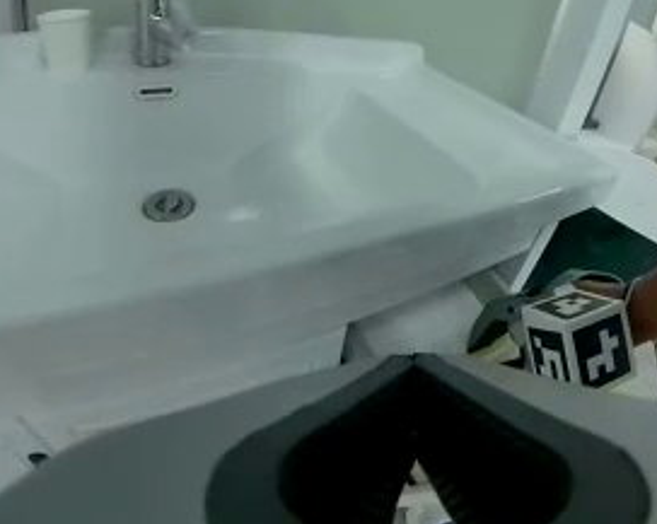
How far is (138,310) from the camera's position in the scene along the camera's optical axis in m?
0.193

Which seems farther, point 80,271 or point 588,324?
point 80,271

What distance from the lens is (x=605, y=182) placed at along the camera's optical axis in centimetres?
38.1

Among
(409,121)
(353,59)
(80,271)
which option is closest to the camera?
(80,271)

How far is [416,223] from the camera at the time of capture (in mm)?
261

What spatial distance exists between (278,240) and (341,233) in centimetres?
4.2

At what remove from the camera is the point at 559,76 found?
1.073m

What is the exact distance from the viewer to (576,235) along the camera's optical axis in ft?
2.163

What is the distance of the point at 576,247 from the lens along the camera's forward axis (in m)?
0.677

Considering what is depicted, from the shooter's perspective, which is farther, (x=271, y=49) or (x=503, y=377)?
(x=271, y=49)

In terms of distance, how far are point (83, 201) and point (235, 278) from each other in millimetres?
365

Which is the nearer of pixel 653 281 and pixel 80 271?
pixel 653 281

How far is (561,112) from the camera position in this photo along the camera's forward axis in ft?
3.704

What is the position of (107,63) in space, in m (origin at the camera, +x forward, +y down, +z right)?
(0.438, -0.256, -0.323)

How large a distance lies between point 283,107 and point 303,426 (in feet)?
1.744

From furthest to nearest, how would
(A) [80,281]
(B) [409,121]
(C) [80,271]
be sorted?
1. (B) [409,121]
2. (C) [80,271]
3. (A) [80,281]

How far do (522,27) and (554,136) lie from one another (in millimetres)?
848

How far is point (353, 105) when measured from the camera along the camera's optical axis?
53.4cm

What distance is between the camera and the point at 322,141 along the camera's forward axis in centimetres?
57.1

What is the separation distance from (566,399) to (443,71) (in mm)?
1085

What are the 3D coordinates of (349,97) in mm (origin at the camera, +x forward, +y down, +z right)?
(545, -262, 27)

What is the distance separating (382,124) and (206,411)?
0.468 m

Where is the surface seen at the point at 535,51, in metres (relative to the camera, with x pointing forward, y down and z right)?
(1.041, -0.756, 0.750)
